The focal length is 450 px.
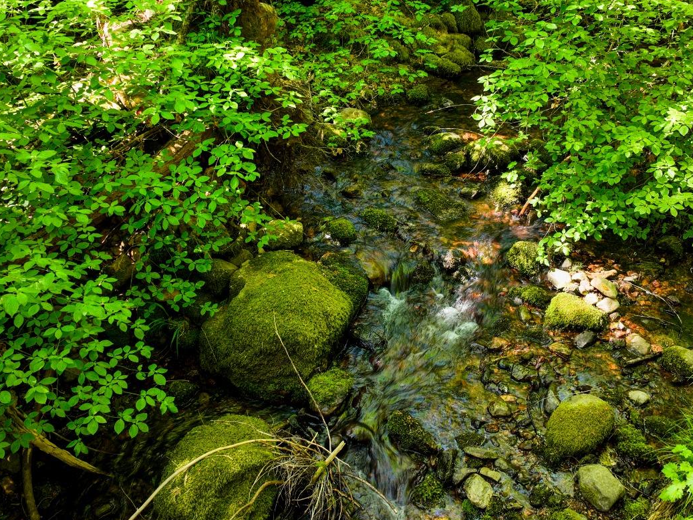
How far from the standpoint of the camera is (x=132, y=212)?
4287 mm

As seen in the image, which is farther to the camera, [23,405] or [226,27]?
[226,27]

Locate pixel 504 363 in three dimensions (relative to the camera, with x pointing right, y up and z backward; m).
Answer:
(1.73, -1.11, -4.89)

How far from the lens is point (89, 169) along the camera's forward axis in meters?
3.54

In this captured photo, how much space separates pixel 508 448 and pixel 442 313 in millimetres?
1759

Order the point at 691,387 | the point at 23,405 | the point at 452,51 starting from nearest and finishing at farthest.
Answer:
the point at 23,405 < the point at 691,387 < the point at 452,51

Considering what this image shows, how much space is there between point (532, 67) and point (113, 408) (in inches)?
219

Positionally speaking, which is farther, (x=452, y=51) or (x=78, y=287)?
(x=452, y=51)

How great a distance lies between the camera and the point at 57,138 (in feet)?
11.9

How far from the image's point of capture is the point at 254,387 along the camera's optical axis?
455 centimetres

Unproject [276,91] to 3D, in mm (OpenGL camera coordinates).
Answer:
(-728, 1775, -4592)

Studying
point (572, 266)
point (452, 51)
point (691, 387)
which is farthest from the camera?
point (452, 51)

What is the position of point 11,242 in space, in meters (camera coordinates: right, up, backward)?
(-2.23, 0.13, -3.08)

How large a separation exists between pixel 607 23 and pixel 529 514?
4.99 metres

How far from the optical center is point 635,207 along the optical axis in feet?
14.3

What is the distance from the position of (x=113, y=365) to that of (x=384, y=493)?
2.47 metres

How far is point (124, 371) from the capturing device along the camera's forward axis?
14.8ft

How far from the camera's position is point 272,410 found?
4544mm

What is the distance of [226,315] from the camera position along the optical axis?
15.8 feet

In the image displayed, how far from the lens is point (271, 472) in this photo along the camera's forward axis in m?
3.78

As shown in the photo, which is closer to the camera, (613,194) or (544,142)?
(613,194)

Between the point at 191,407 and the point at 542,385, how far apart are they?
11.5 ft

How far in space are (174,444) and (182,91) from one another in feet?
10.1
